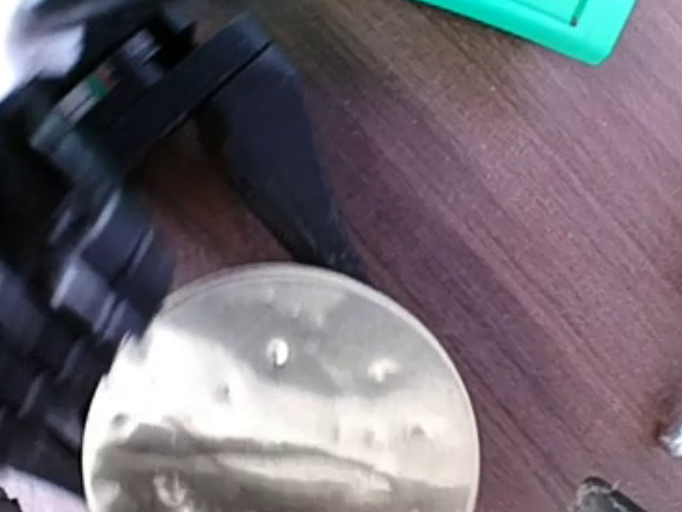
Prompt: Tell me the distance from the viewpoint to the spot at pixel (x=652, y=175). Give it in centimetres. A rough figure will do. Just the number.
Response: 22

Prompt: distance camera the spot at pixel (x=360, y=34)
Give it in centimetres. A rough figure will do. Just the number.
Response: 21

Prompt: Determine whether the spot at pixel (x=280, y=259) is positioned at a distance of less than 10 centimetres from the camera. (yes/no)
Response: no

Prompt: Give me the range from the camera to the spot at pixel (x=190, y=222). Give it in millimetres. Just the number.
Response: 191

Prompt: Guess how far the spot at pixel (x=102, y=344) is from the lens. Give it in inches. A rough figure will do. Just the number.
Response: 5

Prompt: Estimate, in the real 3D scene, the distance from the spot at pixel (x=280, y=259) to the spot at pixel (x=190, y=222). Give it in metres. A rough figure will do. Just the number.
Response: 0.03

